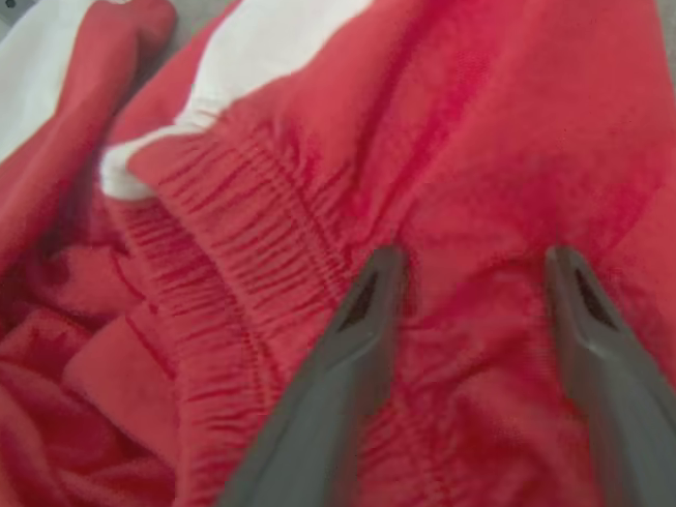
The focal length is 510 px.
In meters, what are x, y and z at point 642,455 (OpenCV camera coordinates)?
(0.039, 0.027, 0.061)

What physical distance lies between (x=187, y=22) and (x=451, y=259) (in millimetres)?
134

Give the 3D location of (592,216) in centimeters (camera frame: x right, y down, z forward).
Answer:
(5.1, -0.7, 9.4)

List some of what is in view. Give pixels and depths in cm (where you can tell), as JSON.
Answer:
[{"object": "garment", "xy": [457, 59], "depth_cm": 10.4}, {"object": "gathered waistband", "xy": [229, 204]}]

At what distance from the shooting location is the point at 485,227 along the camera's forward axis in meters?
0.096

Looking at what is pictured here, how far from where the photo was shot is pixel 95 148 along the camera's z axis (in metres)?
0.141

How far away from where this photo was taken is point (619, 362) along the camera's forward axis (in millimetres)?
71

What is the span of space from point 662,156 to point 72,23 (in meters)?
0.171

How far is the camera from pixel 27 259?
5.28 inches

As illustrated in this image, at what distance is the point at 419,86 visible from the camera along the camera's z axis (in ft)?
0.346

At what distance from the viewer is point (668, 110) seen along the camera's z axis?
0.289 feet

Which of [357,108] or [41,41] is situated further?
[41,41]

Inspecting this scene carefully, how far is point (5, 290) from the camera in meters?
0.131

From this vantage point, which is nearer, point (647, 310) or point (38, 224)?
point (647, 310)

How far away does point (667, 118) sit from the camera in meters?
0.088

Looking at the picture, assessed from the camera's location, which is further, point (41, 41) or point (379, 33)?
point (41, 41)

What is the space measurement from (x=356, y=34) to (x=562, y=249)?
63 mm
